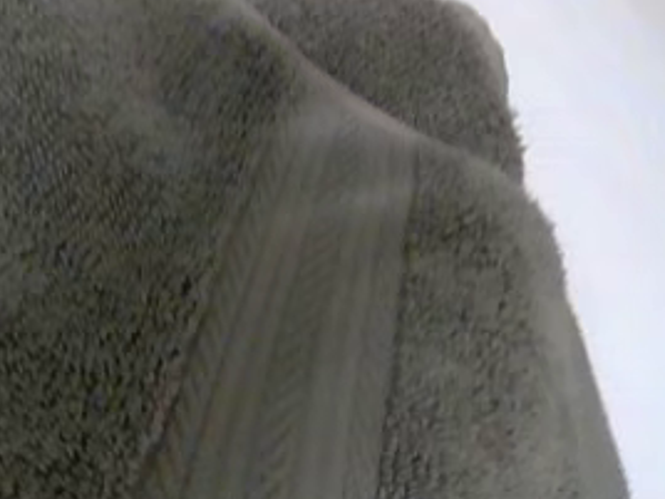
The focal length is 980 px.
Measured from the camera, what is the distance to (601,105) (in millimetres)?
460

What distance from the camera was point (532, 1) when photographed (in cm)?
47.7

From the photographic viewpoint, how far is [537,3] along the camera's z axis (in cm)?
47.7

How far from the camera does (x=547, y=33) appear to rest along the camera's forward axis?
1.531ft

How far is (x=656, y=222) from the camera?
0.44m

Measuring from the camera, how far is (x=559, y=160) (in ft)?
1.39

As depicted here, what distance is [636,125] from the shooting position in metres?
0.47
